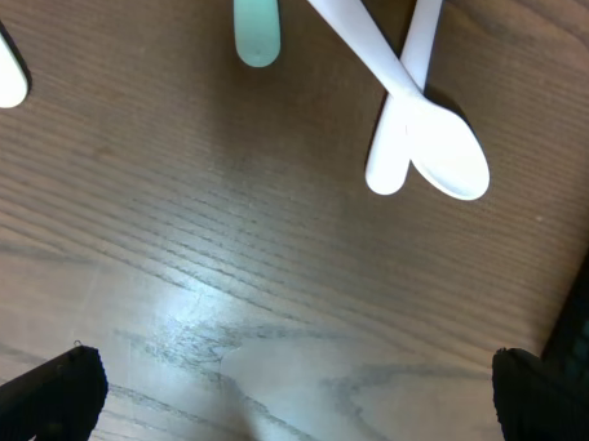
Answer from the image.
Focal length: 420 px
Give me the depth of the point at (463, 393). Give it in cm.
25.5 cm.
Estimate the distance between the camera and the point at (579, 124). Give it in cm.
23.1 cm.
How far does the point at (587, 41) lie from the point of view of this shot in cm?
22.3 cm.
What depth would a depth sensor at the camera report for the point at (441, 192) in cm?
23.2 cm.
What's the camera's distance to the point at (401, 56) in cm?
21.4 cm.
